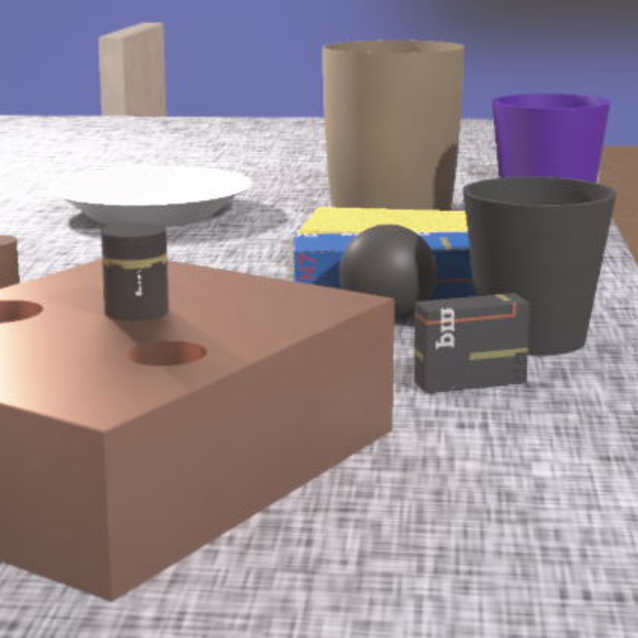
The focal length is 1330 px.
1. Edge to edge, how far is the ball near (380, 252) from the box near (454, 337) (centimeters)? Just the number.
7.5
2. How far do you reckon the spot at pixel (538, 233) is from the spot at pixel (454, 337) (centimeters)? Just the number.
7.3
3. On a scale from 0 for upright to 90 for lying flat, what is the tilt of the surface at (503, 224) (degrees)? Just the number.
8
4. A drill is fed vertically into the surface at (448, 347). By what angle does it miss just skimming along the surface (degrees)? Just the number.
0
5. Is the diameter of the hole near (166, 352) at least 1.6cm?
Yes
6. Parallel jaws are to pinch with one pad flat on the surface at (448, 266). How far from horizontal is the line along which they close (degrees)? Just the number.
0
